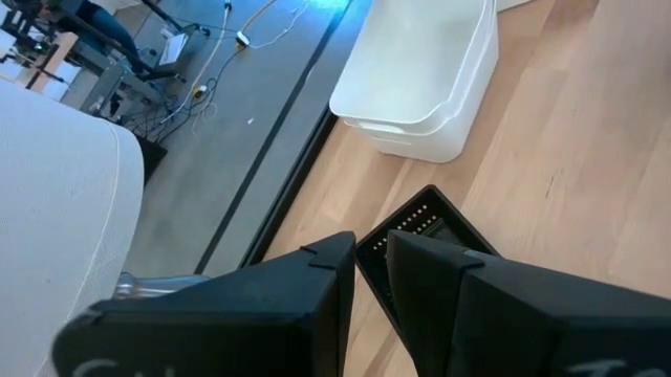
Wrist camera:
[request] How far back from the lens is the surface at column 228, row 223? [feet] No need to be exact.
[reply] The surface at column 228, row 223 lies at roughly 6 ft from the camera.
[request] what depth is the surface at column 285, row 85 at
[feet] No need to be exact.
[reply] The estimated depth of the surface at column 285, row 85 from the camera is 7 ft.
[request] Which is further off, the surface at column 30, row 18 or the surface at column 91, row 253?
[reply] Of the pair the surface at column 30, row 18 and the surface at column 91, row 253, the one farther out is the surface at column 30, row 18.
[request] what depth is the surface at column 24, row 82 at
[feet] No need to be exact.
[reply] The surface at column 24, row 82 has a depth from the camera of 7 ft.
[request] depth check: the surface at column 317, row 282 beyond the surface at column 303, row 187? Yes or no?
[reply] no
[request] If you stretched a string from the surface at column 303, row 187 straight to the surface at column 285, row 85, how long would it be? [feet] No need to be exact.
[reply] The segment joining the surface at column 303, row 187 and the surface at column 285, row 85 has a length of 5 ft.
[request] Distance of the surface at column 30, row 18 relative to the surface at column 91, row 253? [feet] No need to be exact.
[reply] The surface at column 91, row 253 and the surface at column 30, row 18 sit about 10 ft from each other.
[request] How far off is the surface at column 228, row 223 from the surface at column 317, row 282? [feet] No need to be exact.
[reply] In the real scene, the surface at column 317, row 282 and the surface at column 228, row 223 are separated by 6 ft, point to point.
